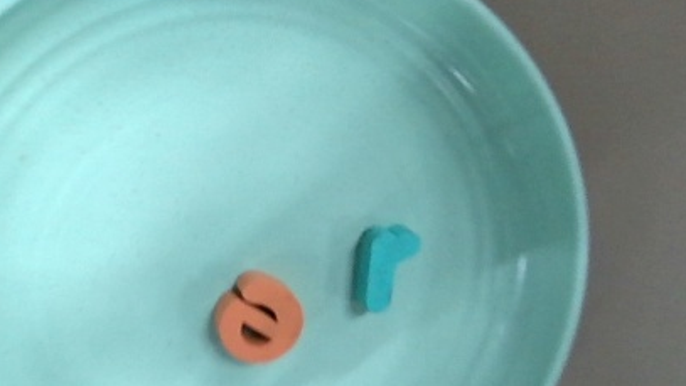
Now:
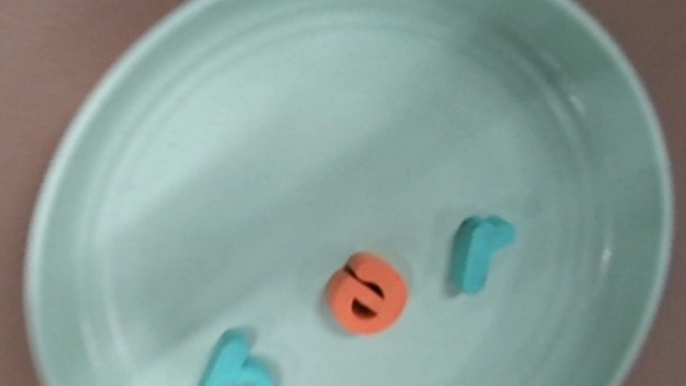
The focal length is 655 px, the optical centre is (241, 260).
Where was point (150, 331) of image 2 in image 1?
[15, 369]
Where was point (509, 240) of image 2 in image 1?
[414, 250]
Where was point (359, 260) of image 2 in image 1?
[248, 280]
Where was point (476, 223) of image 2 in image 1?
[376, 233]
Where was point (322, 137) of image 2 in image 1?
[196, 143]
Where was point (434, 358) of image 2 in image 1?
[344, 384]
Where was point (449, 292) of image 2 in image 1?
[352, 310]
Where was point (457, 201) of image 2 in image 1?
[355, 209]
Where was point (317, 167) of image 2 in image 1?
[193, 177]
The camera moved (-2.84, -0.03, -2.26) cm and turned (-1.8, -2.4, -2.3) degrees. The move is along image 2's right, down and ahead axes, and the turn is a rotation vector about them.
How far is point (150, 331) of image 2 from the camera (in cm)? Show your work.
In image 1: (15, 369)
Lens distortion: small
Without the rotation = (15, 369) rotated by (1.8, 2.4, 2.3) degrees = (43, 338)
Shift in x = 43 − 150 = -107 px
Pixels from centre = 43 − 241 = -198 px
Depth = (focal length × move right − pixels from centre × move ahead) ÷ shift = (655 × (-2.84) − (-198) × (-2.26)) ÷ (-107) = (-1860.2 − 447.48) ÷ (-107) = -2307.68 ÷ (-107) = 21.6 cm
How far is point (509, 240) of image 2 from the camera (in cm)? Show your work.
In image 1: (414, 250)
Lens distortion: small
Without the rotation = (414, 250) rotated by (1.8, 2.4, 2.3) degrees = (445, 237)
Shift in x = 445 − 509 = -64 px
Pixels from centre = 445 − 241 = 204 px
Depth = (focal length × move right − pixels from centre × move ahead) ÷ shift = (655 × (-2.84) − 204 × (-2.26)) ÷ (-64) = (-1860.2 − (-461.04)) ÷ (-64) = -1399.16 ÷ (-64) = 21.9 cm
